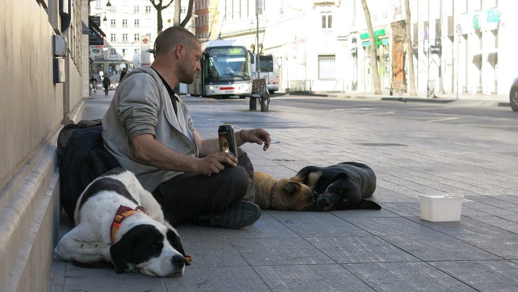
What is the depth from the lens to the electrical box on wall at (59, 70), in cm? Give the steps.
Opposite edges: (58, 58), (59, 83)
True size parallel to the image plane ≈ 23.6 cm
Apparent size = √((59 − 58)² + (83 − 58)²) = 25 px
Focal length ≈ 750 px
Distance from the camera = focal length × true size ÷ apparent size = 750 × 23.6 ÷ 25 = 708.0 cm
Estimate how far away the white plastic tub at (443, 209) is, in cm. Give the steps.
Opposite edges: (419, 208), (462, 206)
True size parallel to the image plane ≈ 33.8 cm
Apparent size = √((462 − 419)² + (208 − 206)²) = 43 px
Distance from the camera = focal length × true size ÷ apparent size = 750 × 33.8 ÷ 43 = 589.5 cm
